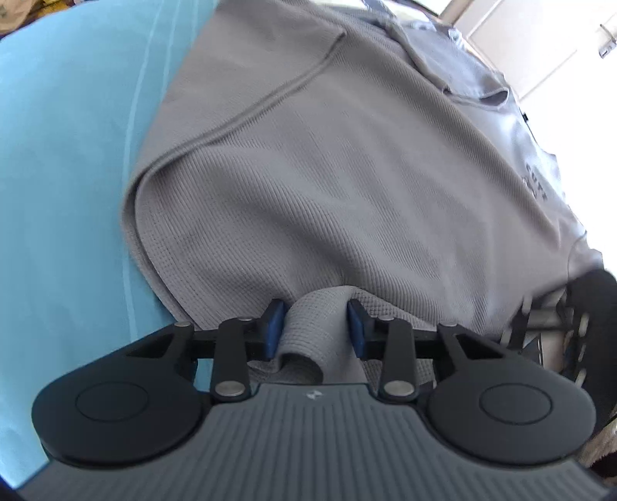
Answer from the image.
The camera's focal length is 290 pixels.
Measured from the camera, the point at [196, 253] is 5.3 inches away.
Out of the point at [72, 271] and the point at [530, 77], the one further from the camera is the point at [530, 77].
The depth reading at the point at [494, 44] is 44.4 inches.
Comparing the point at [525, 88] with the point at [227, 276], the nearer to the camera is the point at [227, 276].
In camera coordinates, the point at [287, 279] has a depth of 5.4 inches.
